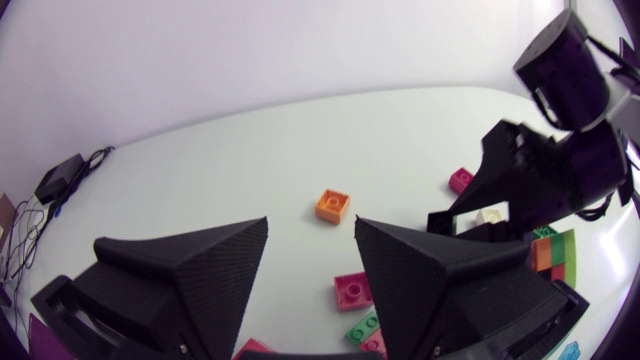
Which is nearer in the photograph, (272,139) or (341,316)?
(341,316)

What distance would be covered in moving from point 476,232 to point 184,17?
23.89 inches

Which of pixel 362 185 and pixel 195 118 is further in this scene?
pixel 195 118

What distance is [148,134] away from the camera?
515mm

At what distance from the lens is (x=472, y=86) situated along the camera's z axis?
617 mm

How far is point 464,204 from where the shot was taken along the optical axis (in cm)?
19.1

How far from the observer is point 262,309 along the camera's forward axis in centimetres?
18.5

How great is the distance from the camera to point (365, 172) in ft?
1.067

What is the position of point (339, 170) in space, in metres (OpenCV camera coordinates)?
(0.044, 0.011, 0.334)

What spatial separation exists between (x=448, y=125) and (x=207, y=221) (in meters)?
0.474

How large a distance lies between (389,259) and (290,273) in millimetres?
162

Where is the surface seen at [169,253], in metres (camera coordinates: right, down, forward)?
(-0.040, 0.026, 0.053)

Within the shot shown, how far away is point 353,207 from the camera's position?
27.7cm

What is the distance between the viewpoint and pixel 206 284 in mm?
60

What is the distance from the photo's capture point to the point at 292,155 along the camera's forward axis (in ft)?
1.222

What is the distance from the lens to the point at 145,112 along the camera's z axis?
0.475 meters

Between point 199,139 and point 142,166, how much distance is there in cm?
14.9

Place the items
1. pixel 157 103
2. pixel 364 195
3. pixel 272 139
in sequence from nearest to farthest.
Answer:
pixel 364 195 → pixel 272 139 → pixel 157 103

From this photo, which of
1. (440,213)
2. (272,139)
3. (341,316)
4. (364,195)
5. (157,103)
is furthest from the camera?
(157,103)

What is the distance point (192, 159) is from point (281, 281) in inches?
11.82

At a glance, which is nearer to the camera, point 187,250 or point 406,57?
point 187,250

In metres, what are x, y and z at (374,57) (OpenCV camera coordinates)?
(0.166, -0.270, 0.520)

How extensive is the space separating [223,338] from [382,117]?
0.453 m
